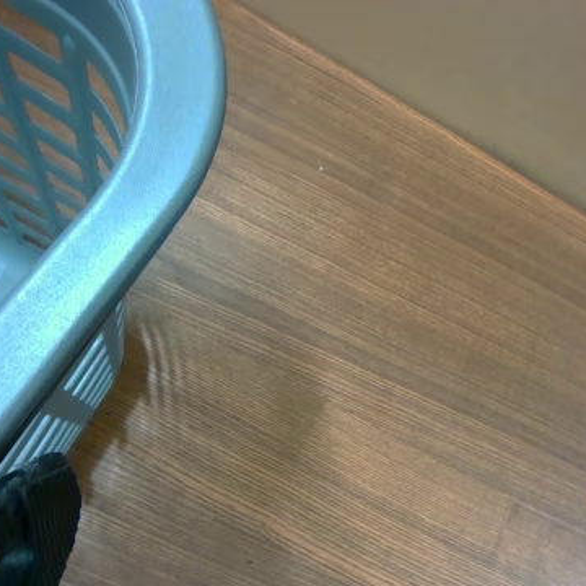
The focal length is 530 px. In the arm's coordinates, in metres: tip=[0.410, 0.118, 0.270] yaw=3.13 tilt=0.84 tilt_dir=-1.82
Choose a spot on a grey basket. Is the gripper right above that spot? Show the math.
Grey basket: at (21, 113)
Where the gripper would land: (234, 486)
Gap right in the image: about -0.107 m
Gap up in the image: about 0.137 m
Image right, in the arm's axes = (cos(yaw), sin(yaw)) = (cos(3.13), sin(3.13)) = (-1.000, 0.012)
Image up, in the arm's axes = (-sin(yaw), cos(yaw)) = (-0.012, -1.000)
Move = gap right * image right + gap up * image up = -0.107 * (-1.000, 0.012) + 0.137 * (-0.012, -1.000) = (0.105, -0.138) m
Goal = tip + move = (0.410, 0.118) + (0.105, -0.138) = (0.515, -0.020) m
Distance to move = sqrt(0.105^2 + (-0.138)^2) = 0.173 m
Lined up (within 0.02 m)? 0.173 >= 0.02, so no
